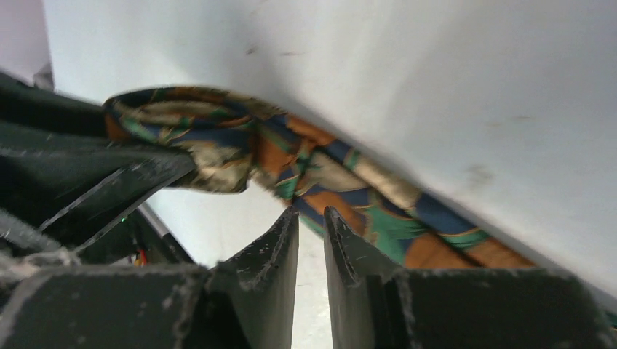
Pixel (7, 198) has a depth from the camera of 139 millimetres.
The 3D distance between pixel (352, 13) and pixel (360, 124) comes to 55 millimetres.
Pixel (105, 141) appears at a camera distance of 157 millimetres.
